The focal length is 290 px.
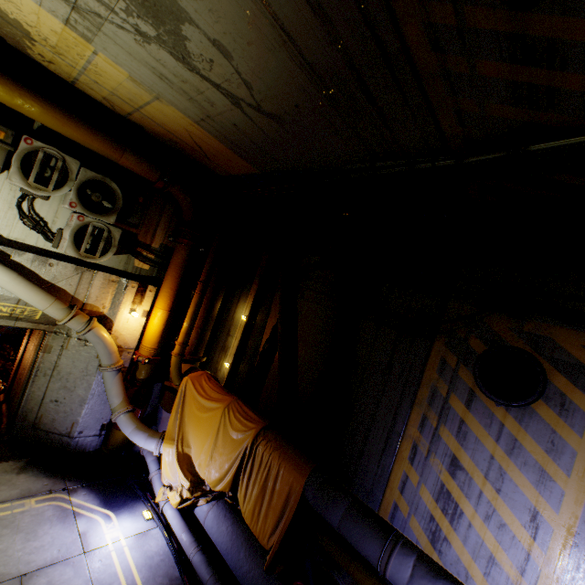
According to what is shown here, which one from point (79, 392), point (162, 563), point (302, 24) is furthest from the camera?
point (79, 392)

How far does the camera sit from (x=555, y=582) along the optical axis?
3.41m

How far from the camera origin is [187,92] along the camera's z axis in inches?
168

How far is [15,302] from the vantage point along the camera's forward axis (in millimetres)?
5461

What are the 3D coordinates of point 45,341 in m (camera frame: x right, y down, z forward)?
(-5.29, 1.05, 6.25)

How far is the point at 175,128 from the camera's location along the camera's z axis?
5.55 metres

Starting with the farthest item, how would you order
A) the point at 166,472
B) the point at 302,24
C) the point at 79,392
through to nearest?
the point at 79,392
the point at 166,472
the point at 302,24

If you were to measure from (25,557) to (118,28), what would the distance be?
7248 mm

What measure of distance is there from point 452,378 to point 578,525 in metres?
1.97

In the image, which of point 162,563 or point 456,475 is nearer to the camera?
point 456,475

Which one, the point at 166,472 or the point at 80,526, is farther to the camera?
the point at 166,472

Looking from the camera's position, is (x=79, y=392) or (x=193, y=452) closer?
(x=193, y=452)

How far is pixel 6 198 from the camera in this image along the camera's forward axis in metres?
5.21

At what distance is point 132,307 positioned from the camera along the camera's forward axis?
670cm

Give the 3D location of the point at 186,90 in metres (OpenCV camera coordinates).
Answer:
(-1.54, -2.92, 4.22)

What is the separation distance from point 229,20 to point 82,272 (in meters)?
5.35

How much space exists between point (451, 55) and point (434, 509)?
5558mm

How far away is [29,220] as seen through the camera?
5449 millimetres

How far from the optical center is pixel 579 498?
136 inches

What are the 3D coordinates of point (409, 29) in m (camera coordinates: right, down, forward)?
(0.94, -2.13, 2.37)

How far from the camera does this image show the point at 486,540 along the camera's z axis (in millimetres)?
3867

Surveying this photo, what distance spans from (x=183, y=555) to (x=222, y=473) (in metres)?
1.34

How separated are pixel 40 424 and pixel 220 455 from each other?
4160 mm
